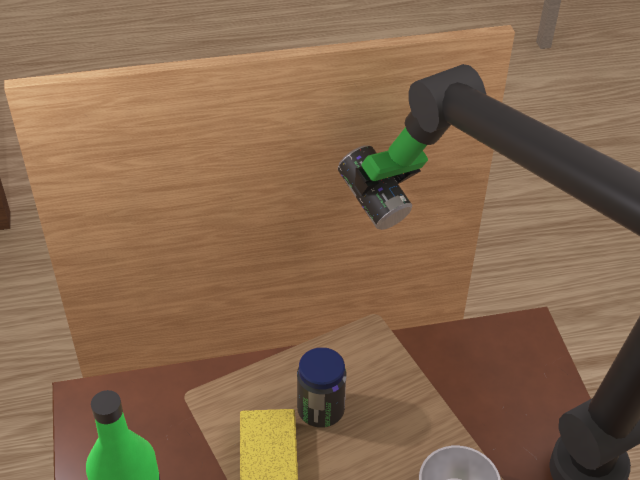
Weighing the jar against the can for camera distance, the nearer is the jar.
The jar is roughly 0.2 ft across.
